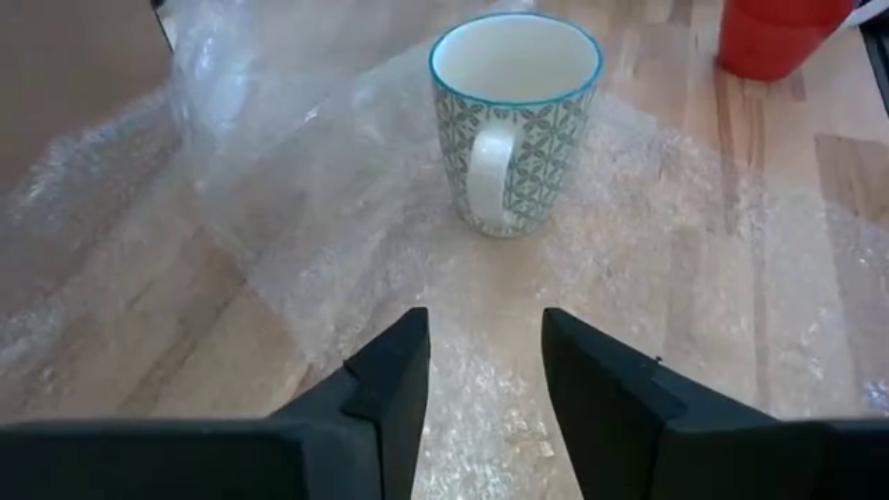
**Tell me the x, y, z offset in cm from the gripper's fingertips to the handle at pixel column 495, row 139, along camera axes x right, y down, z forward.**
[1.3, -7.5, 11.0]

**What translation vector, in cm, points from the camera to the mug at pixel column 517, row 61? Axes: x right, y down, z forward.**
[4.0, -11.0, 25.6]

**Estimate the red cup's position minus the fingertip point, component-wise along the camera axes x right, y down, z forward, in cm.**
[23.4, -18.6, 22.2]

